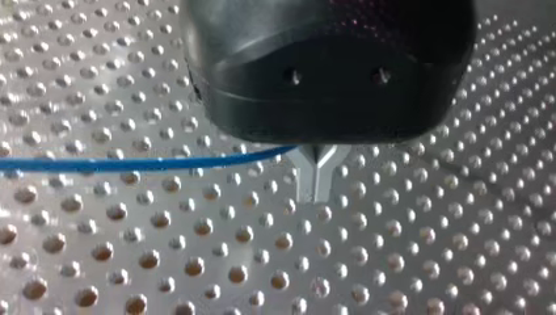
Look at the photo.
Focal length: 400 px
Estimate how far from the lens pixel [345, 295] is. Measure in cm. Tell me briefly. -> Pixel [345, 295] is at a depth of 18.7 cm.
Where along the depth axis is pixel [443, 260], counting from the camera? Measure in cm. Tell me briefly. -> The range from the camera to pixel [443, 260] is 20.9 cm.
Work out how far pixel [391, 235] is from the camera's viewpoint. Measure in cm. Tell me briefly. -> From where the picture was taken, pixel [391, 235] is about 20.9 cm away.
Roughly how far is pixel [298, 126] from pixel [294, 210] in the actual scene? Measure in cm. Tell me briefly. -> The estimated distance from pixel [294, 210] to pixel [298, 126] is 12.1 cm.
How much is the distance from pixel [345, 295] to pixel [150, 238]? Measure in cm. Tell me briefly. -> The distance separating pixel [345, 295] and pixel [150, 238] is roughly 9.5 cm.
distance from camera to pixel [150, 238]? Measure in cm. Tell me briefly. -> Relative to the camera, pixel [150, 238] sits at a depth of 18.4 cm.
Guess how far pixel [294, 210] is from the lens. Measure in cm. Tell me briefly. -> The camera is separated from pixel [294, 210] by 20.4 cm.
